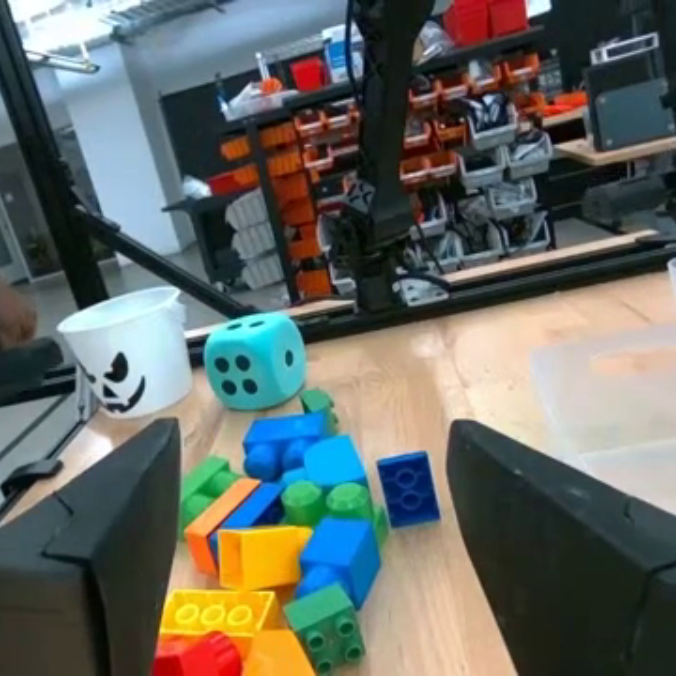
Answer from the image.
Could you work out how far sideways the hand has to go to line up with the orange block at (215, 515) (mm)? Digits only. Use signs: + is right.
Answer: -45
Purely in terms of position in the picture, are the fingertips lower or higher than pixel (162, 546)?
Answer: higher
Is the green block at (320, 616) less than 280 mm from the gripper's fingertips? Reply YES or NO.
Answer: YES
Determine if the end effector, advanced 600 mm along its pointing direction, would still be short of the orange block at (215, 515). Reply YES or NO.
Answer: NO
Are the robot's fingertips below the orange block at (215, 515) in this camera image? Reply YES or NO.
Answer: NO
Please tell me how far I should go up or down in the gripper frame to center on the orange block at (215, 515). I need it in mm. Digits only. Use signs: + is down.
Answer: 190
